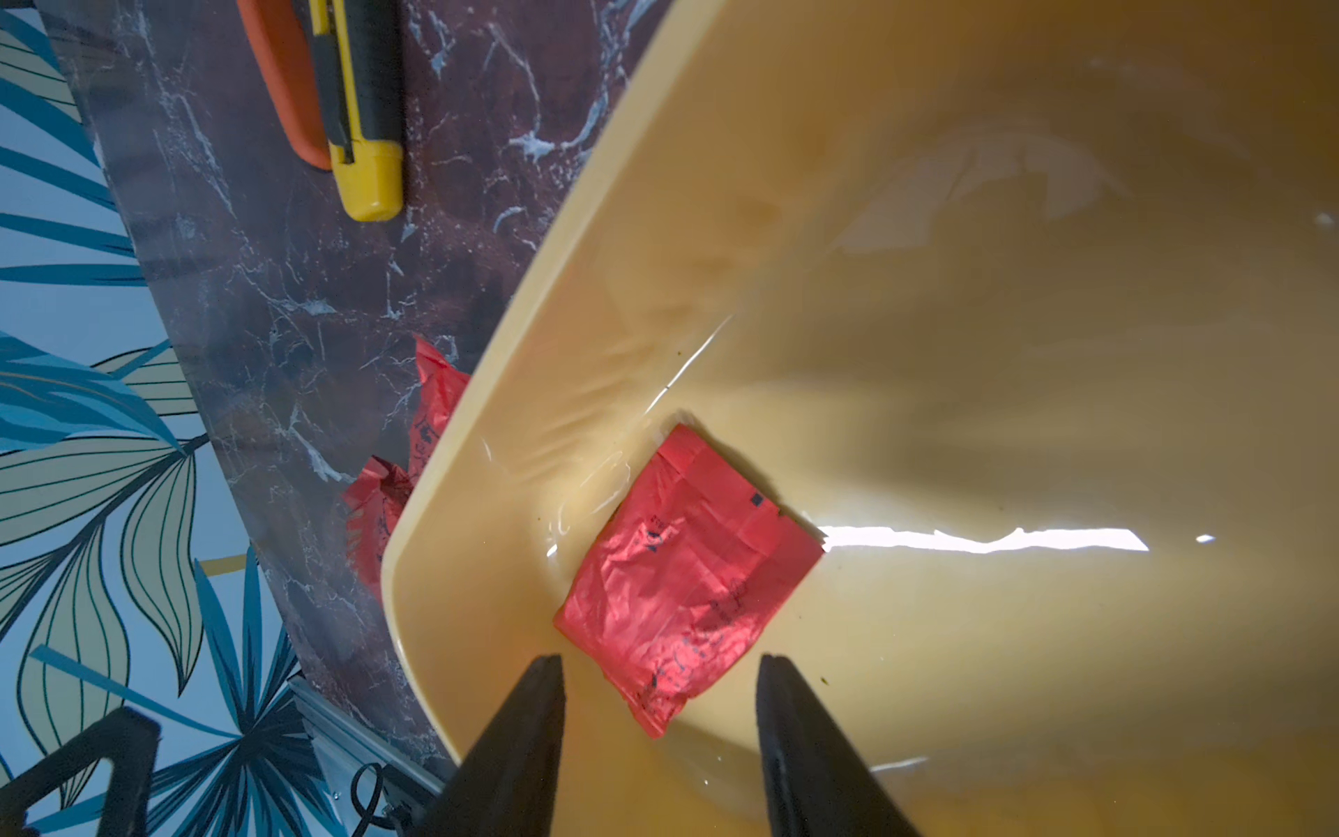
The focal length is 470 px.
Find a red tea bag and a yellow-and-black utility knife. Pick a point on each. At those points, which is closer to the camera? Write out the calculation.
Red tea bag: pixel (694, 565), depth: about 14.0 cm
Yellow-and-black utility knife: pixel (369, 94), depth: about 16.8 cm
Compare the depths: 14.0 < 16.8
Closer: red tea bag
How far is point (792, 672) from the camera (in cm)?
8.8
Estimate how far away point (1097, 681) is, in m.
0.111
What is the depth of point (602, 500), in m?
0.178
